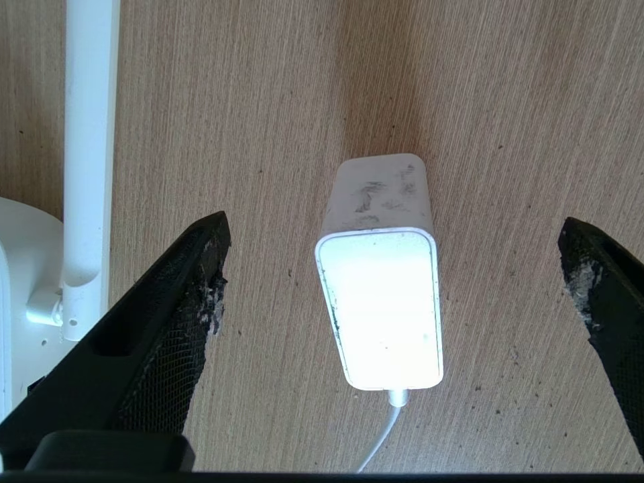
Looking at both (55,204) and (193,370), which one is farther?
(55,204)

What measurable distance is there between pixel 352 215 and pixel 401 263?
0.02 metres

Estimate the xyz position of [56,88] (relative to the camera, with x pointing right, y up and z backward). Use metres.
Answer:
(-0.096, 0.055, -0.165)

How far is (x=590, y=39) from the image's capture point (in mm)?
126

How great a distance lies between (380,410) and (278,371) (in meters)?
0.04

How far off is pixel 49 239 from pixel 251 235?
0.252ft

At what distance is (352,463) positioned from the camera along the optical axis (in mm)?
184

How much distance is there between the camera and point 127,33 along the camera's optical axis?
15.6 centimetres

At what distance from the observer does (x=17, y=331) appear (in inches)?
6.24

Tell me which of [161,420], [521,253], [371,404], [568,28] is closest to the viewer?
[161,420]

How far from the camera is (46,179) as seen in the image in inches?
6.88

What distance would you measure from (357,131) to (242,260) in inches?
2.54

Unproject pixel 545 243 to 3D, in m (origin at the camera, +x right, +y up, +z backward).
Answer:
(0.078, -0.001, -0.144)

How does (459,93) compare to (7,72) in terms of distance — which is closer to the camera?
(459,93)

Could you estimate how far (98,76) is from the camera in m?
0.15

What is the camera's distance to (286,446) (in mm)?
188

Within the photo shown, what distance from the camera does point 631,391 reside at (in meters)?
0.08

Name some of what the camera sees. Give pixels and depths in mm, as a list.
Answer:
- adapter (381,294): 108 mm
